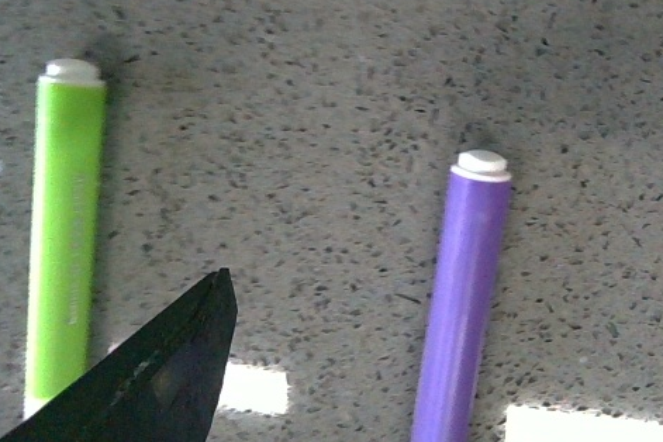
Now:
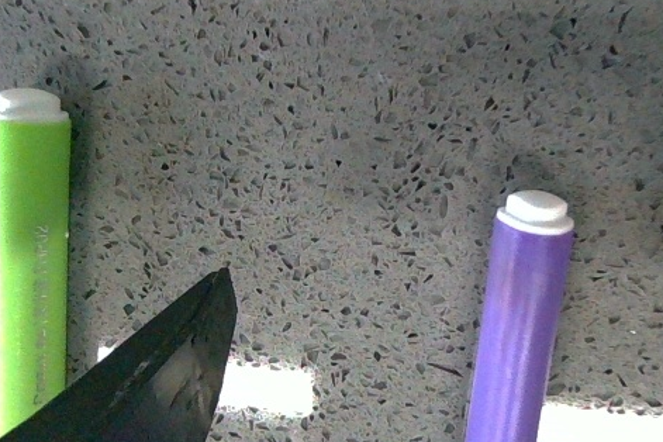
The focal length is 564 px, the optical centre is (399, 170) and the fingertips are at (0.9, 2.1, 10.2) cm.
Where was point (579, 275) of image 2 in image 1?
[517, 221]
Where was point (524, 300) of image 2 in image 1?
[471, 235]
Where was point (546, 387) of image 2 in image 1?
[489, 310]
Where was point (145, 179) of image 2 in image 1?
[166, 137]
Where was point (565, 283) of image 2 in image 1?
[505, 227]
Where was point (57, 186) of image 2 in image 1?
[91, 141]
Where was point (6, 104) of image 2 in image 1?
[56, 70]
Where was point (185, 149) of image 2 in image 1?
[200, 113]
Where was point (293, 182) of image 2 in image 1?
[289, 142]
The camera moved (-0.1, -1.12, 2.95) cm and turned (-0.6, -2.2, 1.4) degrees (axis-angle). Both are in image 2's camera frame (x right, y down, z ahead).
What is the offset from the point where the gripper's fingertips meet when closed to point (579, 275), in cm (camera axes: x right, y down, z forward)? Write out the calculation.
Match in image 1: (517, 221)
Lens distortion: small
Corrected for the turn = (517, 221) rotated by (0.6, 2.2, -1.4) degrees = (541, 212)
Parallax in y = 212 - 275 = -63 px
Pixels from centre = 212 - 170 = 42 px
Depth = (focal length × move down - pixels from centre × move ahead) / parallax = (564 × (-1.12) - 42 × 2.95) / (-63) = (-631.68 - 123.9) / (-63) = -755.58 / (-63) = 12.0 cm
Right of the camera = (x - centre x) × depth / focal length = (579 - 399) × 12.0 / 564 = 3.8 cm
Down from the camera = (y - centre y) × depth / focal length = (275 - 170) × 12.0 / 564 = 2.2 cm
From the fingertips = (right, down, depth) - fingertips = (3.8, 2.2, 12.0) - (0.9, 2.1, 10.2) = (2.9, 0.1, 1.8) cm
If I closed now, would that point be between the fingertips? no
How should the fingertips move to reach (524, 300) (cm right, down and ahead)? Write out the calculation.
Match in image 1: (471, 235)
Lens distortion: small
Corrected for the turn = (471, 235) rotated by (0.6, 2.2, -1.4) degrees = (495, 227)
Parallax in y = 227 - 300 = -73 px
Pixels from centre = 227 - 170 = 57 px
Depth = (focal length × move down - pixels from centre × move ahead) / parallax = (564 × (-1.12) - 57 × 2.95) / (-73) = (-631.68 - 168.15) / (-73) = -799.83 / (-73) = 11.0 cm
Right of the camera = (x - centre x) × depth / focal length = (524 - 399) × 11.0 / 564 = 2.4 cm
Down from the camera = (y - centre y) × depth / focal length = (300 - 170) × 11.0 / 564 = 2.5 cm
From the fingertips = (right, down, depth) - fingertips = (2.4, 2.5, 11.0) - (0.9, 2.1, 10.2) = (1.5, 0.4, 0.8) cm
If I closed now, would that point be between the fingertips? maybe
